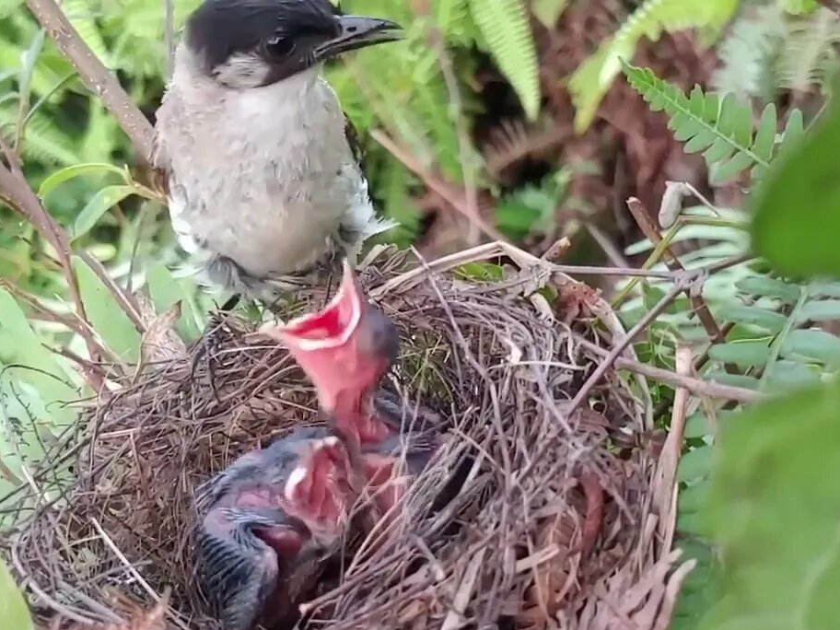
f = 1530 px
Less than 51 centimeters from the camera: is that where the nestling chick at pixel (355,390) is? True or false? true
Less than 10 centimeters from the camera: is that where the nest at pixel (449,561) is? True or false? false
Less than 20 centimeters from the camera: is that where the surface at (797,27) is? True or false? false
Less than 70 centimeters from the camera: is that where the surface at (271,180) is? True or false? true
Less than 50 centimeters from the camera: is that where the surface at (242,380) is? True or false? true
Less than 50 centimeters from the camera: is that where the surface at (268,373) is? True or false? true
